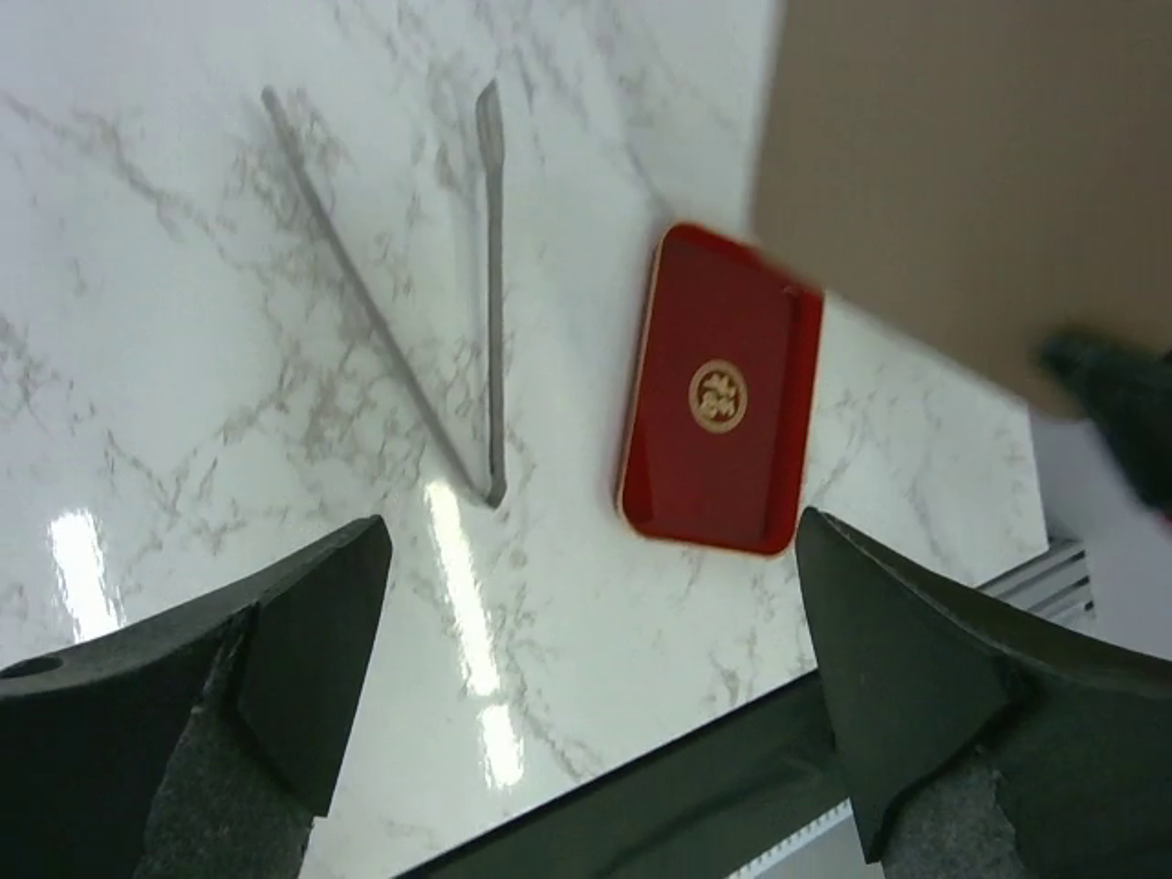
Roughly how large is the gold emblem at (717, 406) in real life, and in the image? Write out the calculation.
Real span ≈ 5.8 cm
Edge pixels: (717, 359), (717, 433)
Apparent span = 433 - 359 = 74 px
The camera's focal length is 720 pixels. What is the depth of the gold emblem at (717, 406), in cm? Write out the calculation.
Depth = focal length * real span / apparent span = 720 * 5.8 / 74 = 56.4 cm
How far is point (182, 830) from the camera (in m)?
0.076
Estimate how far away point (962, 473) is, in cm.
70.8
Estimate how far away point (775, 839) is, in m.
0.576
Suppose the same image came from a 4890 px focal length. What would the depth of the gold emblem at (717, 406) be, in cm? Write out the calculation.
Depth = focal length * real span / apparent span = 4890 * 5.8 / 74 = 383.3 cm
